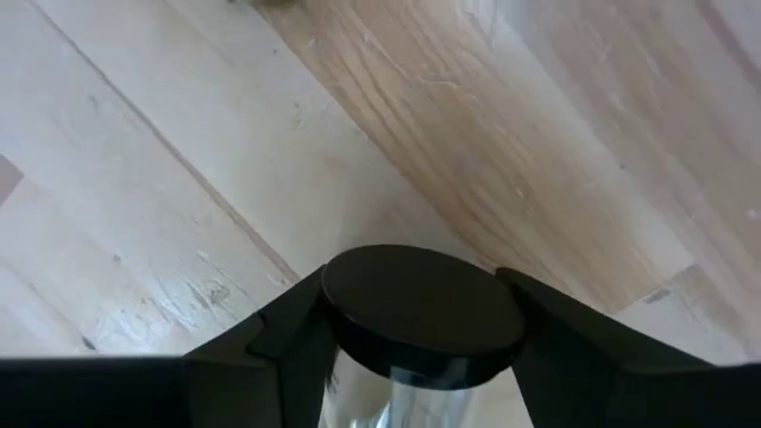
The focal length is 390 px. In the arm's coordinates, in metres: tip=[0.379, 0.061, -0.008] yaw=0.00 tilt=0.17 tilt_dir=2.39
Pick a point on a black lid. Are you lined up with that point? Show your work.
Black lid: pixel (426, 320)
Where the gripper would land: (418, 281)
Gap right in the image: about 0.003 m
Gap up in the image: about 0.003 m
Image right, in the arm's axes = (cos(yaw), sin(yaw)) = (cos(0.00), sin(0.00)) = (1.000, 0.000)
Image up, in the arm's axes = (-sin(yaw), cos(yaw)) = (0.000, 1.000)
Move = gap right * image right + gap up * image up = 0.003 * (1.000, 0.000) + 0.003 * (0.000, 1.000) = (0.003, 0.003) m
New position = tip + move = (0.379, 0.061) + (0.003, 0.003) = (0.382, 0.064) m
Length of the move = sqrt(0.003^2 + 0.003^2) = 0.004 m
Lined up (within 0.02 m)? 0.004 < 0.02, so yes
